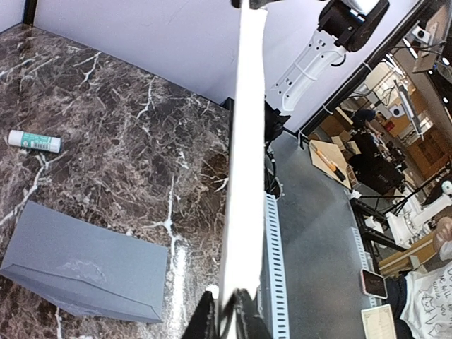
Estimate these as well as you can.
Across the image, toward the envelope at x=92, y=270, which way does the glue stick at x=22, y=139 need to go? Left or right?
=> Right
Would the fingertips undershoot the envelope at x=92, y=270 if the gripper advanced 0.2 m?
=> No
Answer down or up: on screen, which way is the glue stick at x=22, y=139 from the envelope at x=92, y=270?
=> Up
